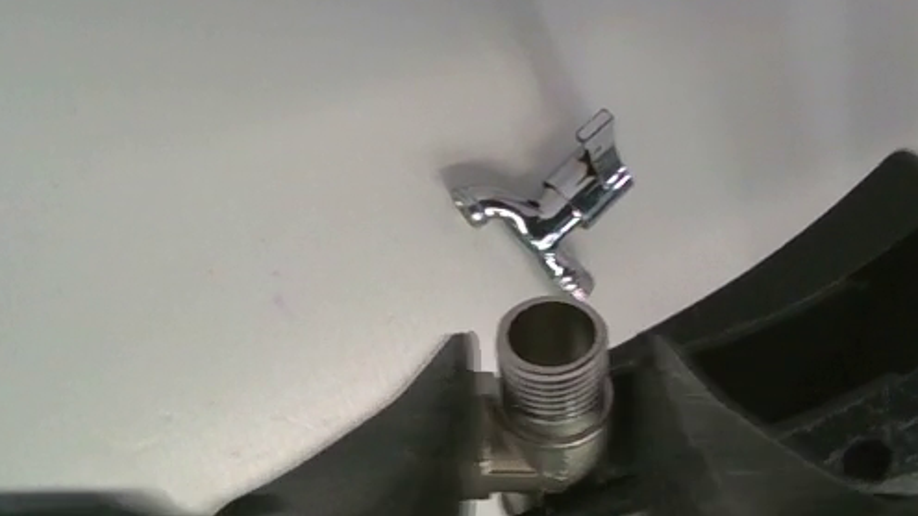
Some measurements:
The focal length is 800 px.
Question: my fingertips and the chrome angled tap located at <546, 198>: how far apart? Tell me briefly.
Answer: roughly 19.9 centimetres

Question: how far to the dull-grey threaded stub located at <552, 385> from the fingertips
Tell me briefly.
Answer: 1.5 centimetres away.

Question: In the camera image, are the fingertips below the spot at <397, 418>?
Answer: No.

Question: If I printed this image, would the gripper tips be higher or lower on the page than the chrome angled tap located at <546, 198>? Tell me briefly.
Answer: The gripper tips are lower in the image.

